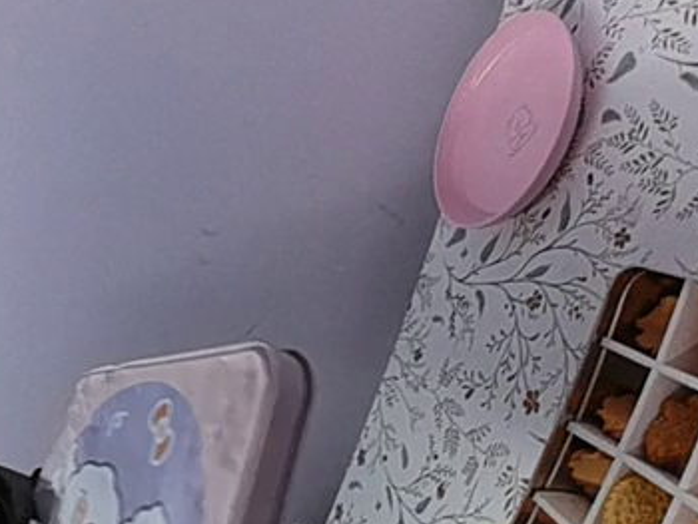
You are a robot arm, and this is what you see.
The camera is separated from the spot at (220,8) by 64.3 cm.
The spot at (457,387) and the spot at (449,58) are 37.8 cm apart.
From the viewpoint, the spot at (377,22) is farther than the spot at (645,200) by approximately 29.1 cm.
